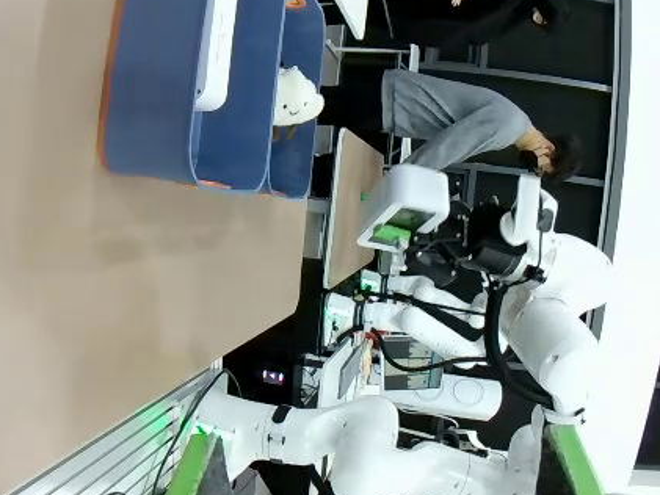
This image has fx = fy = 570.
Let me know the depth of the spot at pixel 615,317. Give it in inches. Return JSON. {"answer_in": 155.3}
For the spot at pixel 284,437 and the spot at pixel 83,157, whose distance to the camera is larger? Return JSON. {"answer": "spot at pixel 284,437"}
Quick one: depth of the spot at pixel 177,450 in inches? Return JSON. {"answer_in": 38.5}
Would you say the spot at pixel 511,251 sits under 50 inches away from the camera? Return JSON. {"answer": true}
